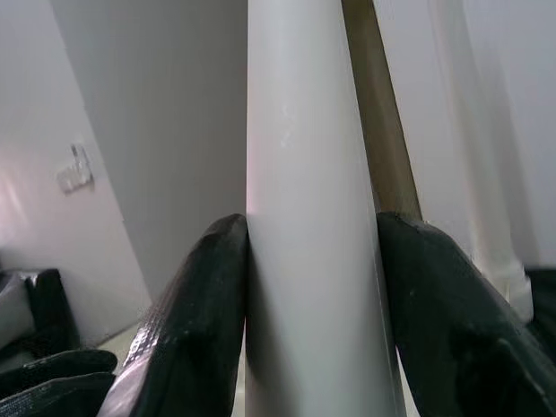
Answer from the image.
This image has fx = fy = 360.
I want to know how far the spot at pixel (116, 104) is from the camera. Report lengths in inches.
33.3 in or so.
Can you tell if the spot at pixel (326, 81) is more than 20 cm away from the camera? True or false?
false
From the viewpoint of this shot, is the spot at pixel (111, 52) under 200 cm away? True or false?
true
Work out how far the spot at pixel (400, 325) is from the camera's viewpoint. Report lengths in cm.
Approximately 7.3 cm.
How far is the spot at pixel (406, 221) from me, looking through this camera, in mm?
Looks like 80 mm.
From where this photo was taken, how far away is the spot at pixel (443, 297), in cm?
I'd say 6.0 cm.
